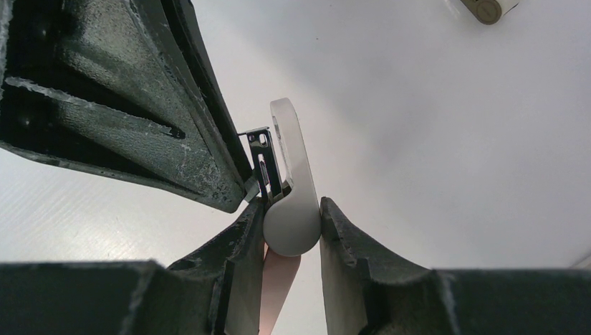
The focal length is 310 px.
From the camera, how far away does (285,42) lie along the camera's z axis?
0.937 feet

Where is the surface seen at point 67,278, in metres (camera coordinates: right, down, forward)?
(-0.025, 0.012, 0.033)

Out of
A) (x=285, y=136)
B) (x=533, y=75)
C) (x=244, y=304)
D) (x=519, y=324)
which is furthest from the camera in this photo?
(x=533, y=75)

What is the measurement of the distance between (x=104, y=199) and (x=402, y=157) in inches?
10.50

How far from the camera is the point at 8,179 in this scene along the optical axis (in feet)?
0.879

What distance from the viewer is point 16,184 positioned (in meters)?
0.268

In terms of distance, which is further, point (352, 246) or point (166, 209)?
point (166, 209)

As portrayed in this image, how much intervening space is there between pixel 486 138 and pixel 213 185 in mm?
267

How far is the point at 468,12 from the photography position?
0.959 feet

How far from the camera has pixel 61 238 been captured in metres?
0.265

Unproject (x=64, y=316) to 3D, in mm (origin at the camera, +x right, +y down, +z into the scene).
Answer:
(-23, 15, 31)

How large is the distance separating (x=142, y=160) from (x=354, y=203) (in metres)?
0.198

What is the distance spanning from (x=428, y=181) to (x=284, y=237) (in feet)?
0.633

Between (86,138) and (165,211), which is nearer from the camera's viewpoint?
(86,138)

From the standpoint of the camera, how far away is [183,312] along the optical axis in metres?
0.042

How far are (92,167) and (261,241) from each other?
2.47 inches

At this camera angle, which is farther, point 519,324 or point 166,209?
point 166,209

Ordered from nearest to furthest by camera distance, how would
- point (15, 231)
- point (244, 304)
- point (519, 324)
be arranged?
point (519, 324) → point (244, 304) → point (15, 231)

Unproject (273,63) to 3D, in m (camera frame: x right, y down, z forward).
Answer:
(-0.020, -0.096, 0.283)

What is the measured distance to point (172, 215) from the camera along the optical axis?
10.58 inches

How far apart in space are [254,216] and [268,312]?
5.2 centimetres

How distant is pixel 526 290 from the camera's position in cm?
3.2

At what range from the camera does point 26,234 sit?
264 mm
